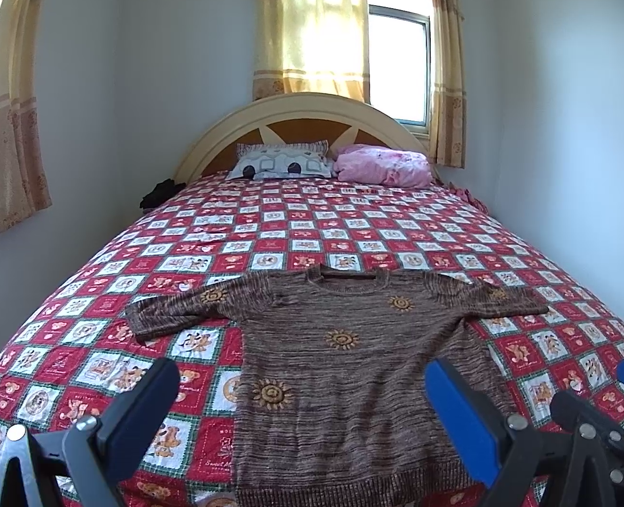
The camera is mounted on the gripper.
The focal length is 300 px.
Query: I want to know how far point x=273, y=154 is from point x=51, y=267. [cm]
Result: 146cm
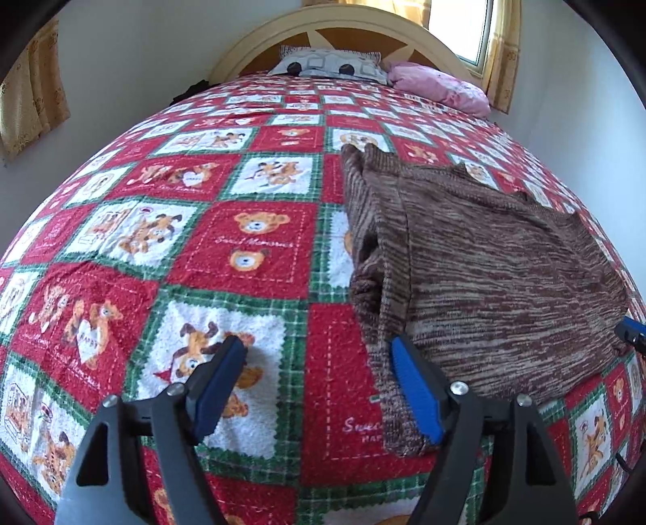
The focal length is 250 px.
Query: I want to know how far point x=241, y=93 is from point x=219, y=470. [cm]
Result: 82cm
